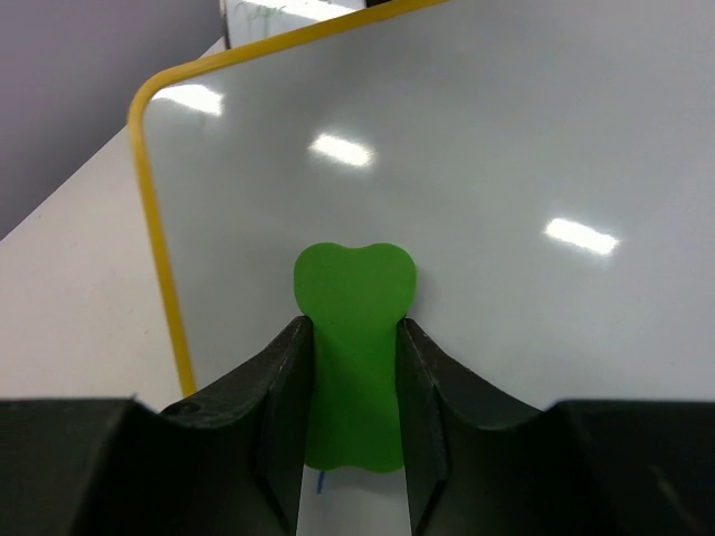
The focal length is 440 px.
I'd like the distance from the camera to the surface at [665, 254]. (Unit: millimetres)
Roughly 145 millimetres
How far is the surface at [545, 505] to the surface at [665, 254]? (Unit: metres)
Roughly 0.14 metres
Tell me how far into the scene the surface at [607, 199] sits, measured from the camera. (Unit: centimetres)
Roughly 15 centimetres
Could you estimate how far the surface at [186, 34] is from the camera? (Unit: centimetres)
Roughly 53 centimetres
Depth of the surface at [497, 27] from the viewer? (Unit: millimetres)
Roughly 150 millimetres
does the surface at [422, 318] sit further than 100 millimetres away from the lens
Yes
